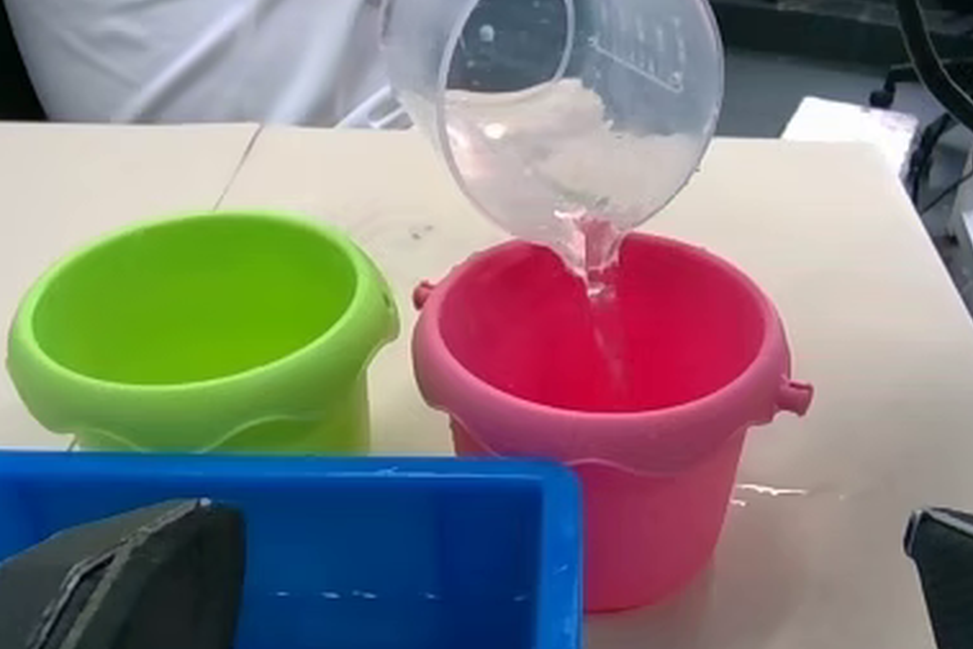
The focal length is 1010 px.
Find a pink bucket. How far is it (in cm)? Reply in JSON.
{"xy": [650, 416], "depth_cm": 28.2}
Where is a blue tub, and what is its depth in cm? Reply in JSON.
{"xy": [406, 583], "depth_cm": 29.0}
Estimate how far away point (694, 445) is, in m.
0.29
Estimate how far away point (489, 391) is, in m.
0.29
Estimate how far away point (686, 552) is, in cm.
34.1
